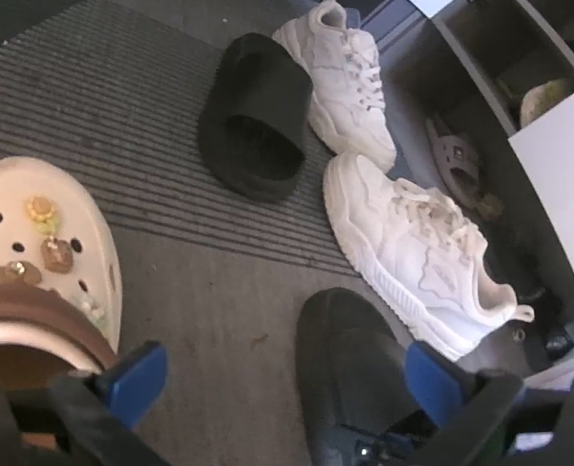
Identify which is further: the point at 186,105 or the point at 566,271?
the point at 566,271

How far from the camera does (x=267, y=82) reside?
1.413ft

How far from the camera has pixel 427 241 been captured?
0.45 meters

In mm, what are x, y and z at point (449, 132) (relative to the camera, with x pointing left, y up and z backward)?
(-393, 248, -1017)

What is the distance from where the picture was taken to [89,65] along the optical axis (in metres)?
0.37

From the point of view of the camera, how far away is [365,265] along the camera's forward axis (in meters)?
0.47

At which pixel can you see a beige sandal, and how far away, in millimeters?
[458, 165], 884 millimeters

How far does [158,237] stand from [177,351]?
3.51 inches

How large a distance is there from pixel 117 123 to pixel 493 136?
91.3 cm

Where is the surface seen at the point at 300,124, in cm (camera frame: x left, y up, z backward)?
(-1.4, 11.3, -45.5)

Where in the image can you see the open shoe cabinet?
(560, 26)

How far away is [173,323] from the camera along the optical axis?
0.29 meters

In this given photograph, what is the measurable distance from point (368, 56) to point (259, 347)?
1.445 ft

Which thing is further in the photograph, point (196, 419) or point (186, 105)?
point (186, 105)

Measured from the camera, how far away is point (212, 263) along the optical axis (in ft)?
1.13

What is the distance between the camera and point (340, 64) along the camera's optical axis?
57.1 centimetres

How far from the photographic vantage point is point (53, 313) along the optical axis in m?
0.15

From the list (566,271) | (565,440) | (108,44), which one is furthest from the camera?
(566,271)

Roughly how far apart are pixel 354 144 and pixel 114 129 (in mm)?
313
